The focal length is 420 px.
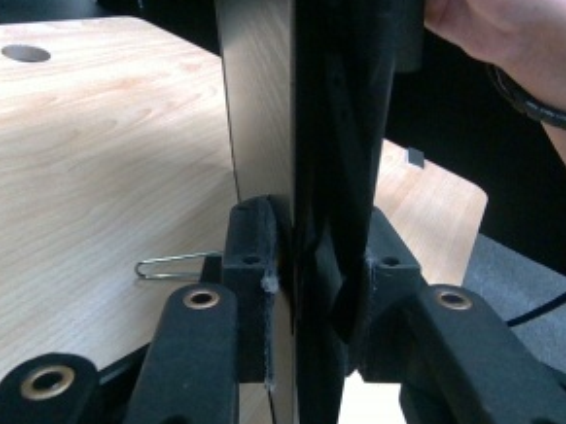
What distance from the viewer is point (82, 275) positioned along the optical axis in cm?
25.0

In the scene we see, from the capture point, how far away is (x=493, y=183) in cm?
111.7

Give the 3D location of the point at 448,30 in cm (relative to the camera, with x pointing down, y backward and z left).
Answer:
(-13.0, -30.9, -11.8)

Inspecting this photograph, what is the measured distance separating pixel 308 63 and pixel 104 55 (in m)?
0.535

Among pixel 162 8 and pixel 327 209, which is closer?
pixel 327 209

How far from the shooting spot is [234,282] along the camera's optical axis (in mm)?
81

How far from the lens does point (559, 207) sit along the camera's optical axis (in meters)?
1.113

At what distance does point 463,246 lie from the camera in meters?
0.408

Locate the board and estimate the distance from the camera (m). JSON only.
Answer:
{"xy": [308, 162], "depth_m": 0.070}

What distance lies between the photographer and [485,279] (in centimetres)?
131.0

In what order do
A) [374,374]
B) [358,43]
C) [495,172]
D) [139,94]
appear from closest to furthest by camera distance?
[358,43], [374,374], [139,94], [495,172]

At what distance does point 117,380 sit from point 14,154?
322mm

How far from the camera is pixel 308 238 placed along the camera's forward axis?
0.250ft

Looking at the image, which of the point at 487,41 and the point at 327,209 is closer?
the point at 327,209

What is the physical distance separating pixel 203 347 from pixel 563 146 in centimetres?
34.8

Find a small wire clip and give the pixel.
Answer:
[172,267]

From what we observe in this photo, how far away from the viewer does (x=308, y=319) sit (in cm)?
8.3

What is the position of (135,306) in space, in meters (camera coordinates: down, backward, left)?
(0.056, -0.244, 0.088)

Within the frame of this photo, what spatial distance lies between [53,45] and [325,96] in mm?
548
